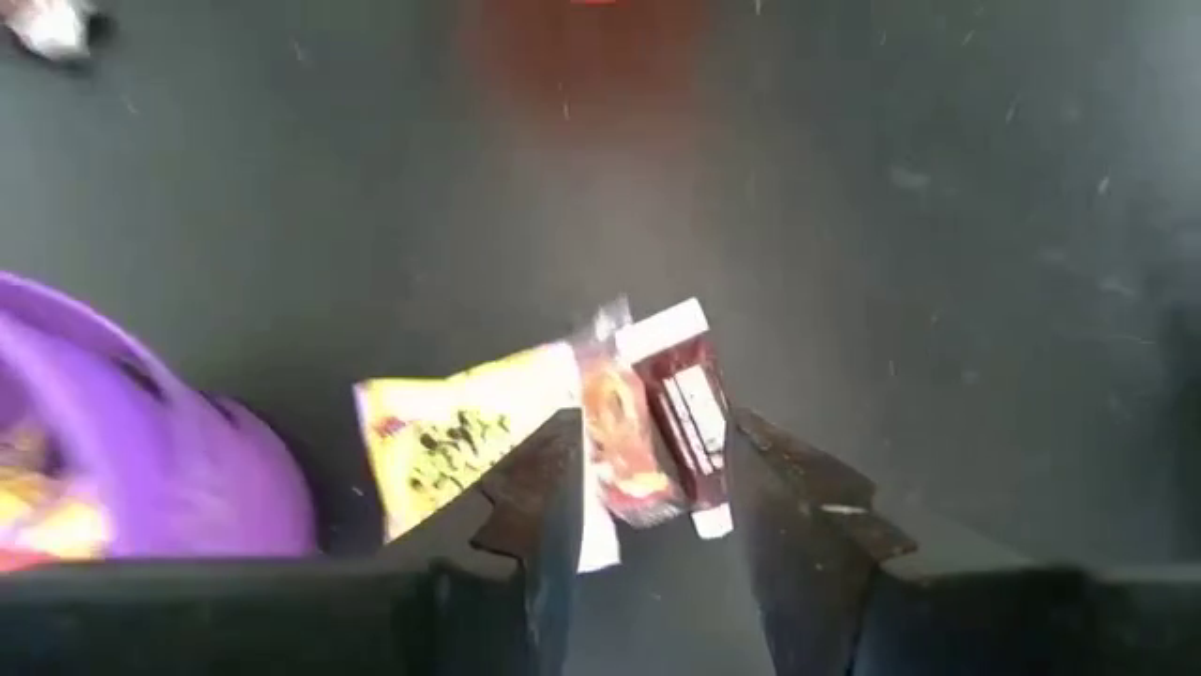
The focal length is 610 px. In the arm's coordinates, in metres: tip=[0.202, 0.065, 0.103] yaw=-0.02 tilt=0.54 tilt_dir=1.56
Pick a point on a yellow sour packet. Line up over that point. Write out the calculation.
Yellow sour packet: pixel (443, 425)
Spot straight below the gripper: (628, 442)
Offset right in the image ≈ -0.062 m
Offset up in the image ≈ 0.006 m
Image right, in the arm's axes = (cos(yaw), sin(yaw)) = (cos(-0.02), sin(-0.02)) = (1.000, -0.020)
Image up, in the arm's axes = (-sin(yaw), cos(yaw)) = (0.020, 1.000)
Move = offset right · image right + offset up · image up = -0.062 · (1.000, -0.020) + 0.006 · (0.020, 1.000) = (-0.062, 0.007) m
Goal = tip + move = (0.202, 0.065) + (-0.062, 0.007) = (0.140, 0.072) m
Length of the move = √((-0.062)² + 0.007²) = 0.062 m
Lined up already (within 0.02 m)? 0.062 ≥ 0.02, so no
